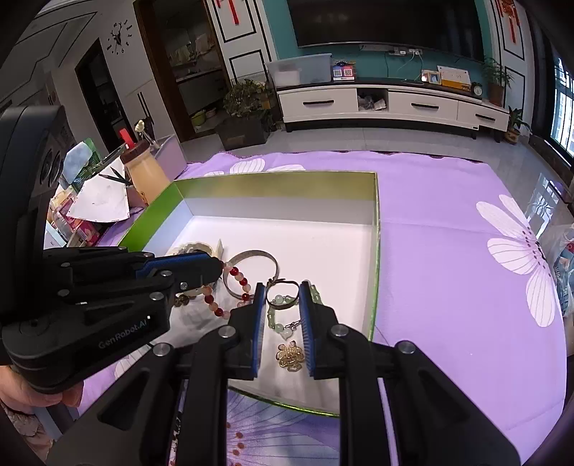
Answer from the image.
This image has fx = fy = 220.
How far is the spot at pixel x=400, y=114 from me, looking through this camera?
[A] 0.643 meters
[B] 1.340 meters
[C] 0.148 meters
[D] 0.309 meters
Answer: B
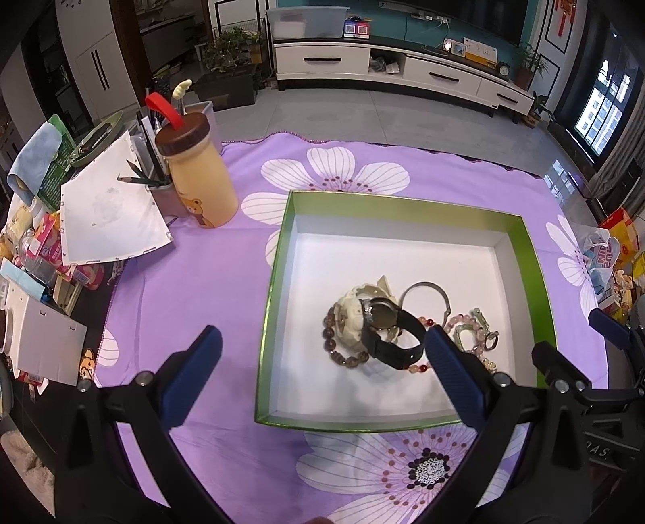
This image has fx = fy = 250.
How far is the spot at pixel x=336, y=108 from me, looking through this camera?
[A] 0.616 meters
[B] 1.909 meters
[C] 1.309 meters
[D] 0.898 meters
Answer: C
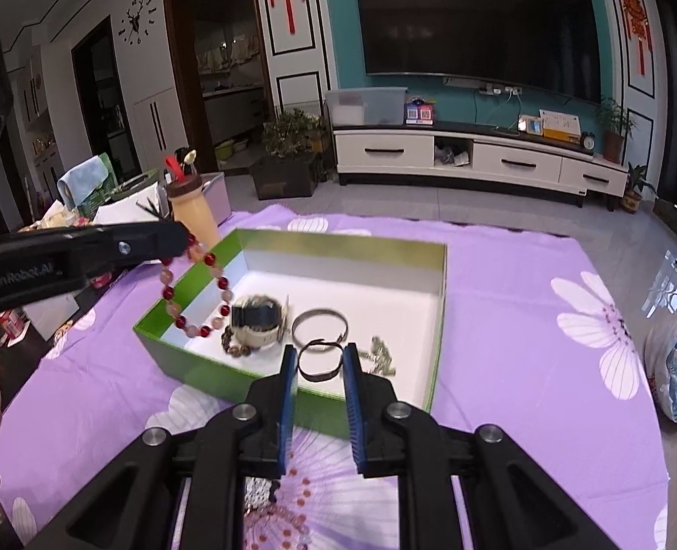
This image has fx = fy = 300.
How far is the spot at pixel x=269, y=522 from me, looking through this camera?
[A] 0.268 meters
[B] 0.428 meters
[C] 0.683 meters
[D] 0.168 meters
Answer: D
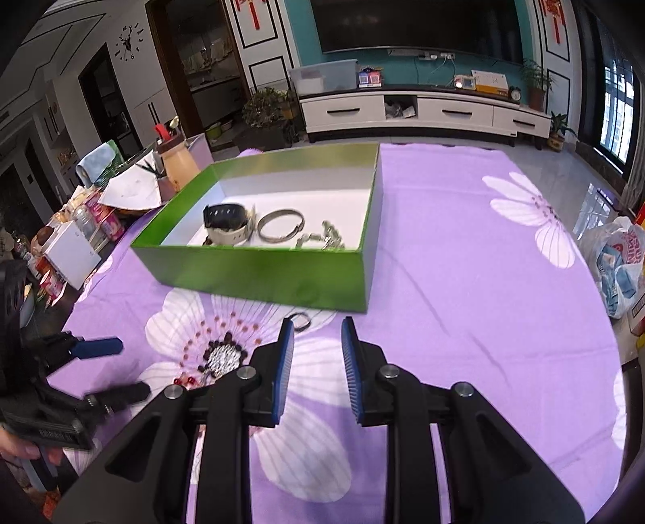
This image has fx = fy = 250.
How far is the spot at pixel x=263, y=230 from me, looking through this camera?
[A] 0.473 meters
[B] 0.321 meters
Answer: B
